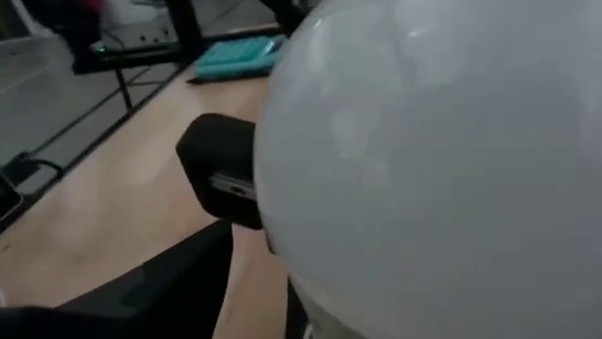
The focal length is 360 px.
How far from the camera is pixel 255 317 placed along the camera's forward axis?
21.0 cm

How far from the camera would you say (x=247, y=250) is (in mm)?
255

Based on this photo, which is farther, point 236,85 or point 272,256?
point 236,85

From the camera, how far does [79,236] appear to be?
299 mm

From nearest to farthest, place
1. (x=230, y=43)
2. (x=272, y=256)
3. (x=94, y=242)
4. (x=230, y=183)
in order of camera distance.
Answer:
(x=230, y=183)
(x=272, y=256)
(x=94, y=242)
(x=230, y=43)

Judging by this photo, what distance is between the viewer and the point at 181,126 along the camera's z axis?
439mm

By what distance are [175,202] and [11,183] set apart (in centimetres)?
18.2

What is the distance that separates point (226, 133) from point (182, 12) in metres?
0.541

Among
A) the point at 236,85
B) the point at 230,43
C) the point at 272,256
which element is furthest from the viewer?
the point at 230,43

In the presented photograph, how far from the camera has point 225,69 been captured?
52.9cm

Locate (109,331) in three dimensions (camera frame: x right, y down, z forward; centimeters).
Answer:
(-2.7, 2.3, 4.9)

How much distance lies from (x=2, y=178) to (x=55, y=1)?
469 millimetres

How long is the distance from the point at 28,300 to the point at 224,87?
0.349 meters

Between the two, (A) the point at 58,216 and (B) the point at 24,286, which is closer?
(B) the point at 24,286

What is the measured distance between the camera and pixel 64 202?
1.141 feet

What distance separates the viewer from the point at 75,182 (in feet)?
1.236

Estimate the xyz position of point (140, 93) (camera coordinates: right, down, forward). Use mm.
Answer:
(-262, -124, 583)

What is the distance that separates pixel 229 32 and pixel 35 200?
455 millimetres

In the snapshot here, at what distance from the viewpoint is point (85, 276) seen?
0.854ft

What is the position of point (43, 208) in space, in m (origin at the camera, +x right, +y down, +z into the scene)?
(-0.254, 0.038, 0.348)

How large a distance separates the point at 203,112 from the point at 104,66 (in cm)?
39.5

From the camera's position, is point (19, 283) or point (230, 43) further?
point (230, 43)

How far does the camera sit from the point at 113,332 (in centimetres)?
5.0
